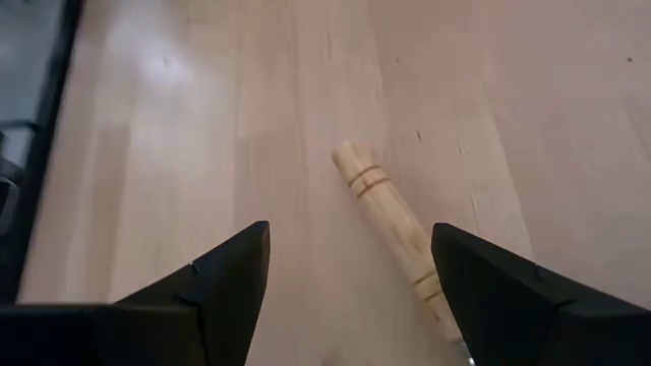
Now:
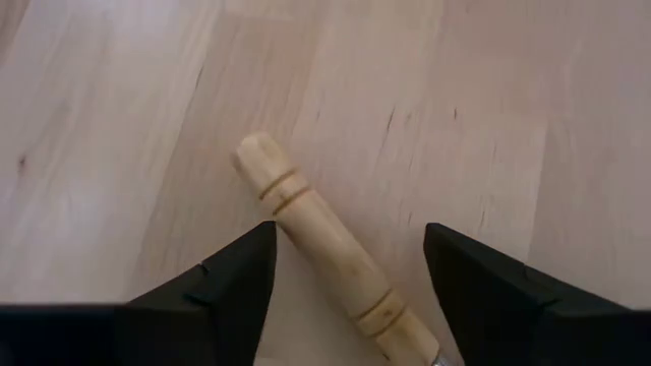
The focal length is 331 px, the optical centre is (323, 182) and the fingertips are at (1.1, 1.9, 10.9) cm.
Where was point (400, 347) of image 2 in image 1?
[444, 312]
